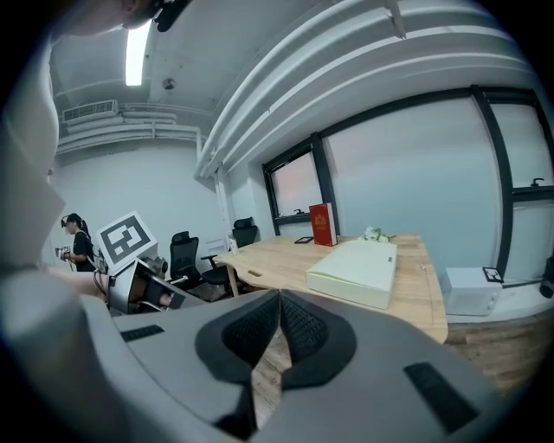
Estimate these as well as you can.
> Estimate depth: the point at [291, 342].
It's roughly 8.1 cm from the lens.
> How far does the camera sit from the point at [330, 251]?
It's 69.4 cm away.
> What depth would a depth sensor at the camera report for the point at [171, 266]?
152.2 cm.
